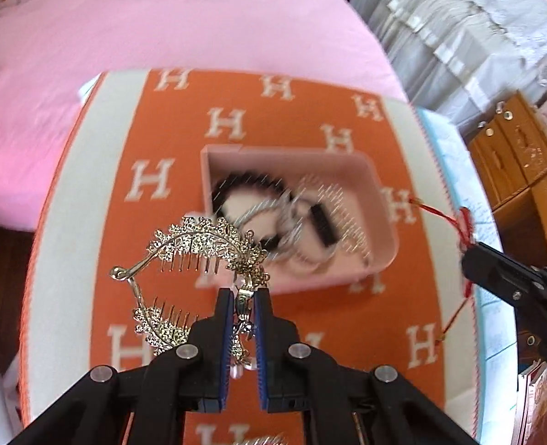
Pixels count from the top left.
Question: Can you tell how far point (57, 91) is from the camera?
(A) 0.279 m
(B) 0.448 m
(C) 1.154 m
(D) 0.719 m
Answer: B

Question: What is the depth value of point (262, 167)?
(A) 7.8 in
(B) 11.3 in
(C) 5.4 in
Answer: B

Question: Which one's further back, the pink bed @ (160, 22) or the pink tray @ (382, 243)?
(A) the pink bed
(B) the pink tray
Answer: A

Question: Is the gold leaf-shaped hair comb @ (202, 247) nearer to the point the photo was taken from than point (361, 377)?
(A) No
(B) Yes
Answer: A

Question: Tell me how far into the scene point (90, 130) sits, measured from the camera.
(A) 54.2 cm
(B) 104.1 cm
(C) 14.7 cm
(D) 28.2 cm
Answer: D

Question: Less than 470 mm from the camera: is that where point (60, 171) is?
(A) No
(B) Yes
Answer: B

